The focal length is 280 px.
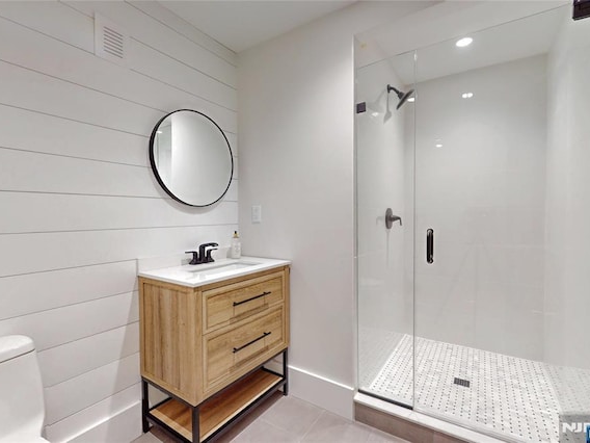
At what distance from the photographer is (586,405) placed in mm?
1232

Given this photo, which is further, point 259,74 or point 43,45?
point 259,74

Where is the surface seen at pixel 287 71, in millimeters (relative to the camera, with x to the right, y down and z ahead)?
(-55, -1062, 1983)

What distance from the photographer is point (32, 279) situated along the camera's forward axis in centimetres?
121

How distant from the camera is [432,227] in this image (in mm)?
2325

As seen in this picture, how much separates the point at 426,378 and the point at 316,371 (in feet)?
2.50

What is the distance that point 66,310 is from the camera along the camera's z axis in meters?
1.32

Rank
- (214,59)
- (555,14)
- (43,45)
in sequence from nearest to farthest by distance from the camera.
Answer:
(43,45) < (555,14) < (214,59)

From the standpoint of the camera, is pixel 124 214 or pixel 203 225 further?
pixel 203 225

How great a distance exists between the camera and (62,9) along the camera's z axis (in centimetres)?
130

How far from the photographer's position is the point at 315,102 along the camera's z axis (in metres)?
1.86

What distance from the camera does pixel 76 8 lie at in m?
1.34

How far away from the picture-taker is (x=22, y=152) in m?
1.19

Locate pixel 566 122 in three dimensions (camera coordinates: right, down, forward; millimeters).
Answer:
(1518, -555, 1577)

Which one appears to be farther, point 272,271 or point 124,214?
point 272,271

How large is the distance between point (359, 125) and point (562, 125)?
1167 millimetres

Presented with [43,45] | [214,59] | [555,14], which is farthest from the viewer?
[214,59]

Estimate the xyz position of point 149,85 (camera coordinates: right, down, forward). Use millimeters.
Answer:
(-862, -801, 1650)

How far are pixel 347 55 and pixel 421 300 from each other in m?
1.96

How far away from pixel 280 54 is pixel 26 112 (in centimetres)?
152

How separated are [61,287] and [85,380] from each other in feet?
1.58

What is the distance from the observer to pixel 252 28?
1.93 m

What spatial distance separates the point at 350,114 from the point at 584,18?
1023mm
